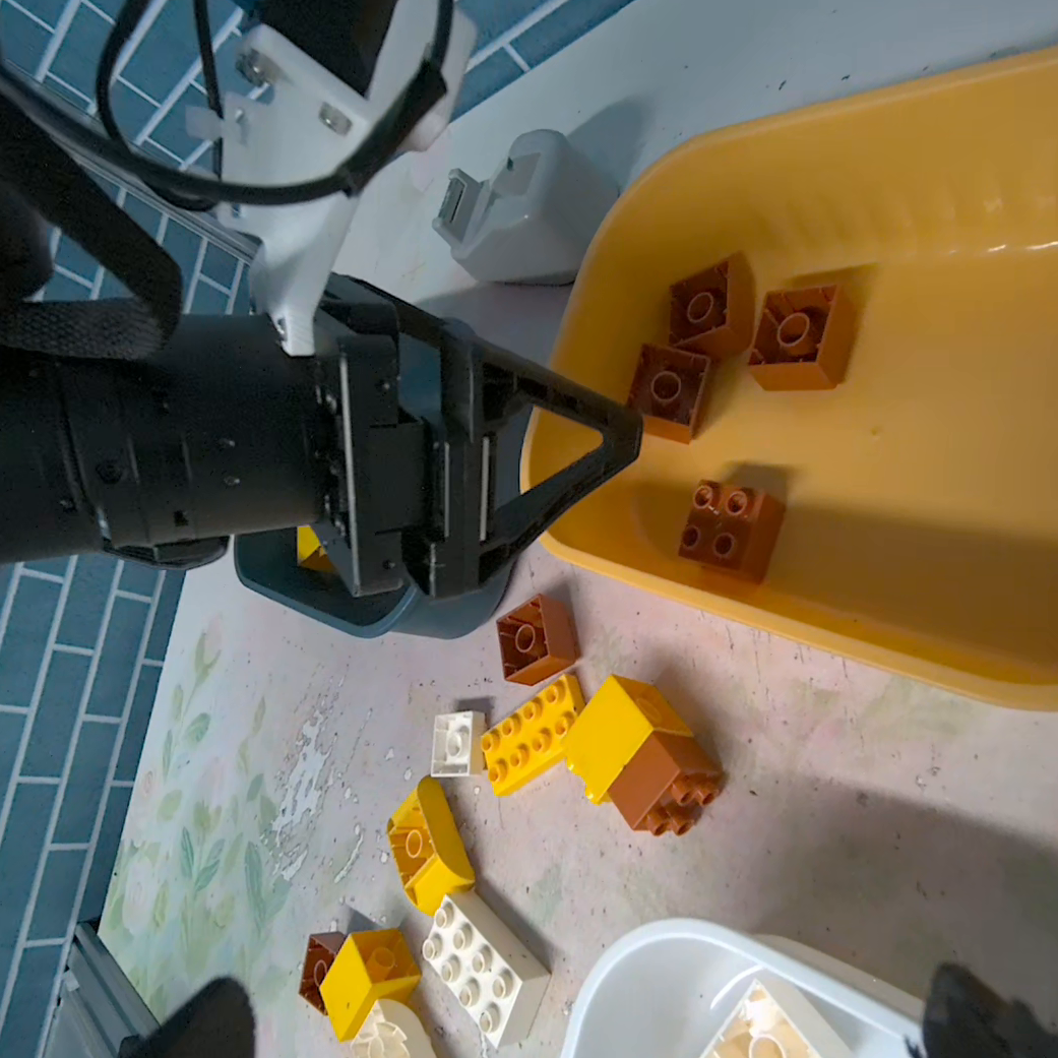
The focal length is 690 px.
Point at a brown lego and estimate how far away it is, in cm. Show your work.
Pixel: (732, 529)
Endpoints: (689, 514), (775, 541)
Apparent size = √((775 − 689)² + (541 − 514)²) = 90 px
Actual size ≈ 3.6 cm
Distance from the camera = focal length × actual size / apparent size = 690 × 3.6 / 90 = 27.6 cm
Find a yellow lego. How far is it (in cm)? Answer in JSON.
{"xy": [372, 970], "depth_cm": 35.6}
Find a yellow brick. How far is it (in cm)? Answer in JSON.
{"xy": [427, 847], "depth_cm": 36.1}
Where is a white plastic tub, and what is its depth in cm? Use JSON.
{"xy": [671, 978], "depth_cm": 23.9}
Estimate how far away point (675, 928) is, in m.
0.207
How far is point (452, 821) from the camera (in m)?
0.370
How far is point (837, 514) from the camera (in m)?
0.266
